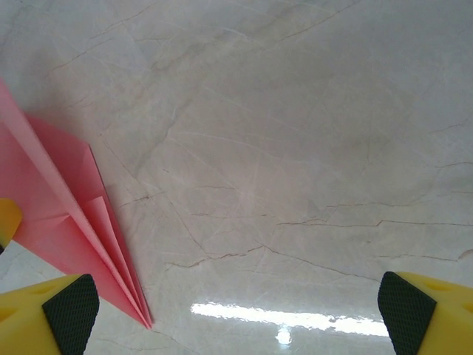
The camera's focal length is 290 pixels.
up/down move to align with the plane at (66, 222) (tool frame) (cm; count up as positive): -5.6
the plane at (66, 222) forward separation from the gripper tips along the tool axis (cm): 11.7
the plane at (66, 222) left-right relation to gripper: left
